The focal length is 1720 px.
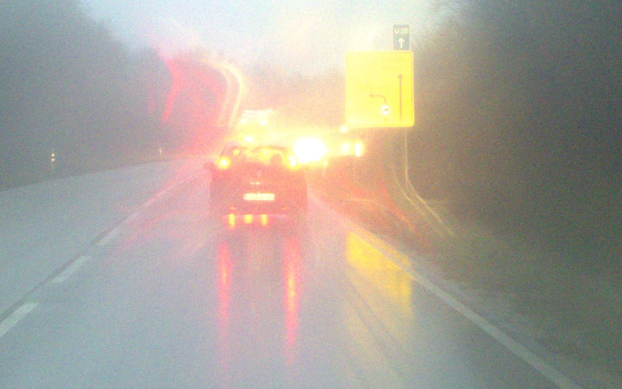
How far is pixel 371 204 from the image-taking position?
57.8 metres

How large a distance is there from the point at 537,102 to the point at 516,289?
132 feet

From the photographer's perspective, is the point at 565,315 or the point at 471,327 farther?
the point at 471,327

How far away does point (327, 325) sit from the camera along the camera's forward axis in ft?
189

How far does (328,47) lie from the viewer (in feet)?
189

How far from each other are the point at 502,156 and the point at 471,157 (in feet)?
3.40

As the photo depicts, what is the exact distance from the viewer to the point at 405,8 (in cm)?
5751

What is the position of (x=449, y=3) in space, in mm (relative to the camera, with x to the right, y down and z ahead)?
(4619, -6334, 57390)

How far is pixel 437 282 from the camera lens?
5777 cm

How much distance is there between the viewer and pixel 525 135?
188ft

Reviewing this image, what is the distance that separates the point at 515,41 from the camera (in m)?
57.3

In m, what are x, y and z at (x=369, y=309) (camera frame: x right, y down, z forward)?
(1.95, 3.81, 57.82)

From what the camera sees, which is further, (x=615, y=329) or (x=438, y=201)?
(x=438, y=201)

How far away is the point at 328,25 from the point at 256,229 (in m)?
30.1

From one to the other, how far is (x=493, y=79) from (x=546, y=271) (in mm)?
37955

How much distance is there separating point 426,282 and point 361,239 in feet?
8.50

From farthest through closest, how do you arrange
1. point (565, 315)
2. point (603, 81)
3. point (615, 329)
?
point (603, 81)
point (565, 315)
point (615, 329)

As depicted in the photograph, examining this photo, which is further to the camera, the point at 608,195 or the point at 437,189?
the point at 437,189

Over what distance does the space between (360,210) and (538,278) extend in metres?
40.1

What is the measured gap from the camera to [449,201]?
57.7m

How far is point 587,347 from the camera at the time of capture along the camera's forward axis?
12.3 m

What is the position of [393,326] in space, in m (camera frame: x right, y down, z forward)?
(2.75, 4.36, 57.74)

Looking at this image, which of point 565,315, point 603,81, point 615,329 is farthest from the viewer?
point 603,81
